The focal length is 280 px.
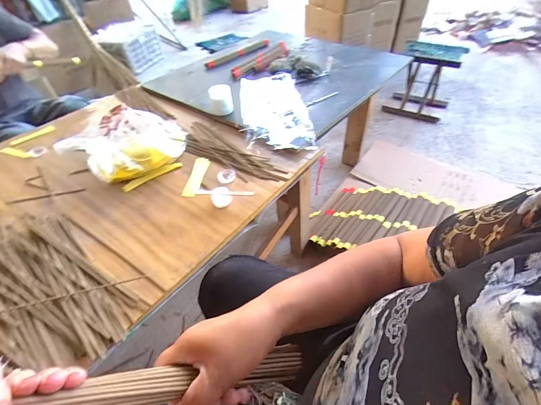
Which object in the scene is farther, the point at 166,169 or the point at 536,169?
the point at 536,169

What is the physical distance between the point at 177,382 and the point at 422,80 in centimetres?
170.3

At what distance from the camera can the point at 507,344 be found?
0.424 ft

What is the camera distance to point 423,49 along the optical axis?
1396 millimetres

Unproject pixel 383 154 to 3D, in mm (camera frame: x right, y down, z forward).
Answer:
(513, -218, 1275)

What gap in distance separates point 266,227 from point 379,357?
87.3 centimetres

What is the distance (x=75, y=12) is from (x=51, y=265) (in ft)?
7.545

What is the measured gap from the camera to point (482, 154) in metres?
1.246

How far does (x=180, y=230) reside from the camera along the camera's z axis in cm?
52.9

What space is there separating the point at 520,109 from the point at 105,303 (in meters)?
2.032

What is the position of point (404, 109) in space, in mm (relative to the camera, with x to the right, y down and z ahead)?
(731, -511, 1540)

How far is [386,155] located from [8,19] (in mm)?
1545

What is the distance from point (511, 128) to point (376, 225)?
1.093 meters

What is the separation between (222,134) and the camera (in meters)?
0.745

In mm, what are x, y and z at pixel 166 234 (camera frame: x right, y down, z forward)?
(-193, 60, 524)

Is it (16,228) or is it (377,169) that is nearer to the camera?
(16,228)

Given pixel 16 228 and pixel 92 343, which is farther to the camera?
pixel 16 228

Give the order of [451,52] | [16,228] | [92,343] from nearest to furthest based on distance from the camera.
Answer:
1. [92,343]
2. [16,228]
3. [451,52]

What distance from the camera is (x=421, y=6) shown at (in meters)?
1.779

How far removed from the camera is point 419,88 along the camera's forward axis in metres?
1.493

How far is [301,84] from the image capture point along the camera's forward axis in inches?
34.93

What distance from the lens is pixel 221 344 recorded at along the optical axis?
0.232 metres

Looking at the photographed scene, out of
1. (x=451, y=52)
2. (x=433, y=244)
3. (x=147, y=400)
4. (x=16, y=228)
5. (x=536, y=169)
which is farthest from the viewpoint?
(x=451, y=52)
